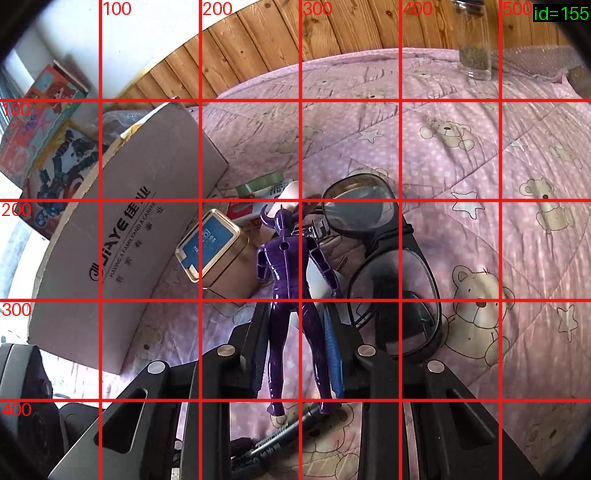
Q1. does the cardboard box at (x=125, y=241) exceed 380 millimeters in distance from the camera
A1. no

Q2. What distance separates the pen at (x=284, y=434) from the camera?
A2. approx. 96 millimeters

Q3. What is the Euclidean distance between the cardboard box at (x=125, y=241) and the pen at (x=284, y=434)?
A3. approx. 214 millimeters

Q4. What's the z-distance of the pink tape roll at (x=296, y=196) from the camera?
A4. approx. 137 millimeters

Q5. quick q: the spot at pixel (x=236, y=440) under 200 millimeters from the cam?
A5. yes

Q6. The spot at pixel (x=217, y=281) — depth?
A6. approx. 145 millimeters

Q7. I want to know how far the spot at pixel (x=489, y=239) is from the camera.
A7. approx. 122 millimeters

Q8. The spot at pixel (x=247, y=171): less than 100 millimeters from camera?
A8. no

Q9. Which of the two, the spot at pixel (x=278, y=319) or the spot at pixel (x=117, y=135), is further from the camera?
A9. the spot at pixel (x=117, y=135)

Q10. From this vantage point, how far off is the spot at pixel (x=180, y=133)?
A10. approx. 215 millimeters

